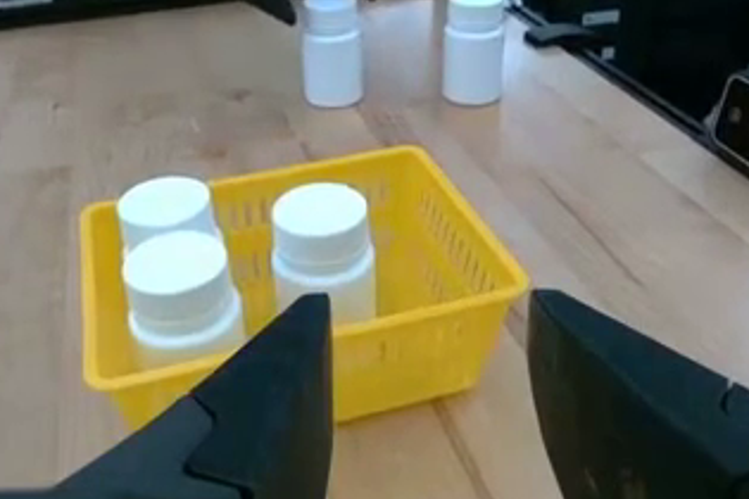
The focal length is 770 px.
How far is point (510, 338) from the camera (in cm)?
32.3
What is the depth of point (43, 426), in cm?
29.0
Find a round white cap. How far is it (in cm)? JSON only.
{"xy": [165, 207], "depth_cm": 28.4}
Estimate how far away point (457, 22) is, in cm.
50.4
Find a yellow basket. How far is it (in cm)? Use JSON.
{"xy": [407, 359], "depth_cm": 27.0}
